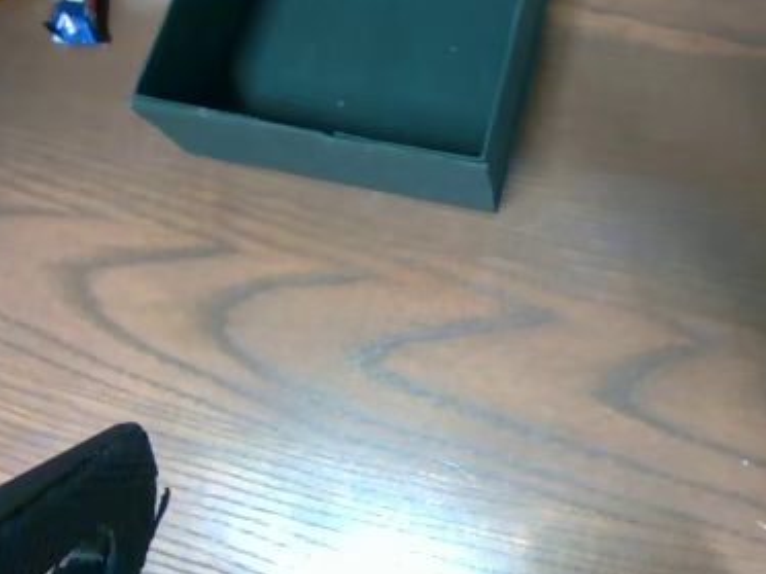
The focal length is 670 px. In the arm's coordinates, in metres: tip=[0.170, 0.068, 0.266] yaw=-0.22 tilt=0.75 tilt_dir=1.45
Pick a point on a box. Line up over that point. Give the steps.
Box: at (340, 64)
Going straight down, the gripper lands at: (517, 455)
Gap right in the image ≈ -0.111 m
Gap up in the image ≈ 0.241 m
Image right, in the arm's axes = (cos(yaw), sin(yaw)) = (cos(-0.22), sin(-0.22)) = (0.976, -0.218)
Image up, in the arm's axes = (-sin(yaw), cos(yaw)) = (0.218, 0.976)
Move = gap right * image right + gap up * image up = -0.111 * (0.976, -0.218) + 0.241 * (0.218, 0.976) = (-0.056, 0.259) m
Target = tip + move = (0.170, 0.068) + (-0.056, 0.259) = (0.114, 0.327) m
Distance to move = sqrt((-0.056)^2 + 0.259^2) = 0.265 m
Lined up to begin with (within 0.02 m)? 0.265 >= 0.02, so no
